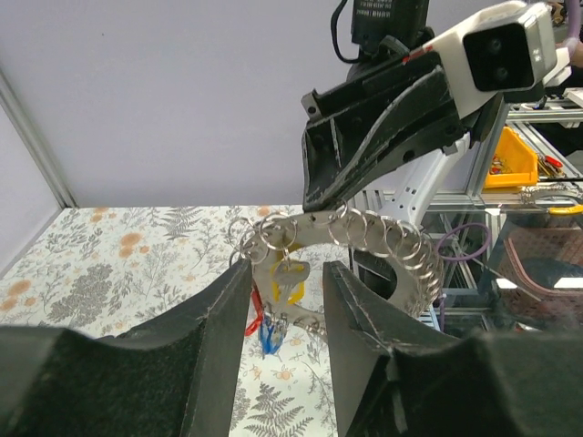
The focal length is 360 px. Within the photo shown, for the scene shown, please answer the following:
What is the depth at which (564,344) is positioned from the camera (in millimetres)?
33

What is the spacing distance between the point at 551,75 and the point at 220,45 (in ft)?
1.970

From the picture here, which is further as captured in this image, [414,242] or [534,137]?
[534,137]

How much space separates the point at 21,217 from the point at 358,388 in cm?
97.0

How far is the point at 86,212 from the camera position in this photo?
34.40 inches

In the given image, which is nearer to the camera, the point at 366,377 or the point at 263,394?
the point at 366,377

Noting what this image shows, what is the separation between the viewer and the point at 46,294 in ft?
2.205

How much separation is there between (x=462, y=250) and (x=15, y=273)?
0.915m

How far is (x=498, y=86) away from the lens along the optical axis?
22.0 centimetres

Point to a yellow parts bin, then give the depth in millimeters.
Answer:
(512, 164), 885 millimeters

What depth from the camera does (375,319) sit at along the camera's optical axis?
84mm

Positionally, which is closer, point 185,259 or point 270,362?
point 270,362

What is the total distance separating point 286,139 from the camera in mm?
793

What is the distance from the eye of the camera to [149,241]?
0.773 meters

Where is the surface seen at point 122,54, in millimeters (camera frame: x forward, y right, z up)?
(695, -340, 336)

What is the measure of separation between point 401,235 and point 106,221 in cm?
82.2

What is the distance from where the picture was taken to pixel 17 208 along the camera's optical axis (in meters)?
0.791

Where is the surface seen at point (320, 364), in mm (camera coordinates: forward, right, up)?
(533, 40, -214)
